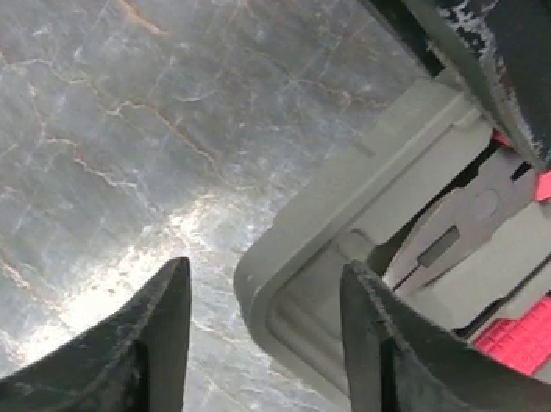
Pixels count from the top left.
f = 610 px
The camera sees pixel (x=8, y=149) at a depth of 10.7in.
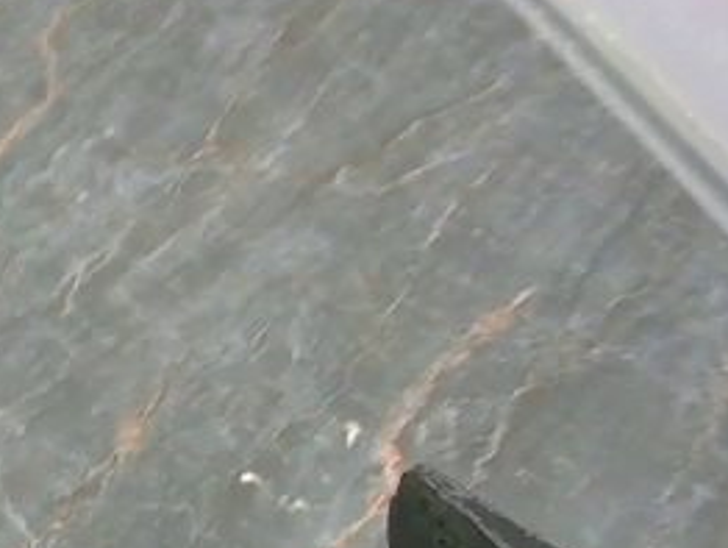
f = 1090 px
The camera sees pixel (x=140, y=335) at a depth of 19.3in.
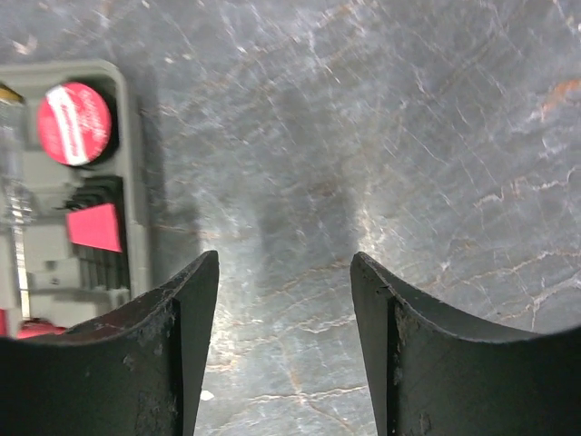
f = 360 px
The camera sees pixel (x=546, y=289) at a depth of 7.6in.
